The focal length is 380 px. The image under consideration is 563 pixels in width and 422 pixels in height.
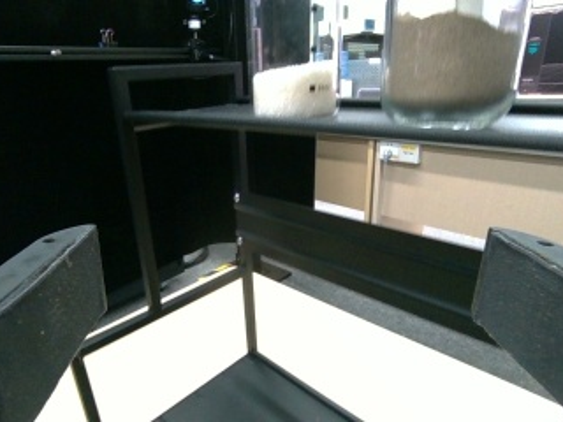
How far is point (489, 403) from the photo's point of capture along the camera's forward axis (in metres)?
0.420

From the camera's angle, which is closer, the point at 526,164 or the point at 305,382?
the point at 305,382

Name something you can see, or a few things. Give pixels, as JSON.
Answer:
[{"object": "white jar", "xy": [296, 90]}]

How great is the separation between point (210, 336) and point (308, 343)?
0.130 m

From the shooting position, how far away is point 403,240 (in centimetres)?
33.0

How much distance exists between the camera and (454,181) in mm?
1513

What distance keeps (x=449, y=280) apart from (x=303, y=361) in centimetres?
22.3

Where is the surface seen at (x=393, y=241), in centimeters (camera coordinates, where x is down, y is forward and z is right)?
(2.6, 33.4, 9.4)

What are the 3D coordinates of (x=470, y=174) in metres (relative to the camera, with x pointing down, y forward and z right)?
(-0.134, 1.474, 0.697)

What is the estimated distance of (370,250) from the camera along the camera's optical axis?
342 mm

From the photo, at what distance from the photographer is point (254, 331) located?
1.632 feet

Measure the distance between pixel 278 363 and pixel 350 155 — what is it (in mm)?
1317

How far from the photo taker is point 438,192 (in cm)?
155.9

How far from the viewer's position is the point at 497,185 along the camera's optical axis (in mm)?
1432

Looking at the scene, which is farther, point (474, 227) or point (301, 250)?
point (474, 227)

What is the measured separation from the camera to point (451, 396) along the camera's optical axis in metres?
0.427

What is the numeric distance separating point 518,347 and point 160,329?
503mm

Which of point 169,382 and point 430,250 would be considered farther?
point 169,382
